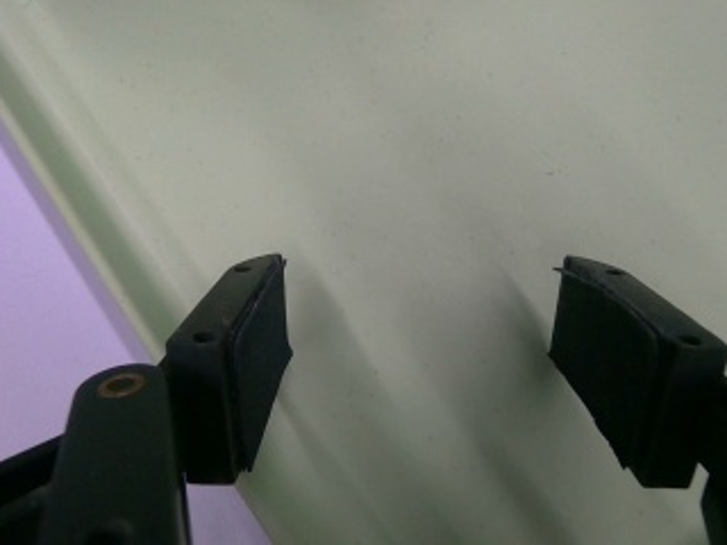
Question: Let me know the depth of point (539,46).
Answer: 13.7 cm.

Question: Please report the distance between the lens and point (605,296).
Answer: 7.8 cm.

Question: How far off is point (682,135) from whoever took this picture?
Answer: 13.1 cm.

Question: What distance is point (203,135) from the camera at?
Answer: 13.1 cm.

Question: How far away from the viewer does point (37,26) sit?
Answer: 13.6 cm.

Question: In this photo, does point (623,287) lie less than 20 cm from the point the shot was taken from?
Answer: Yep.

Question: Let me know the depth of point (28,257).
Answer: 12.4 cm.

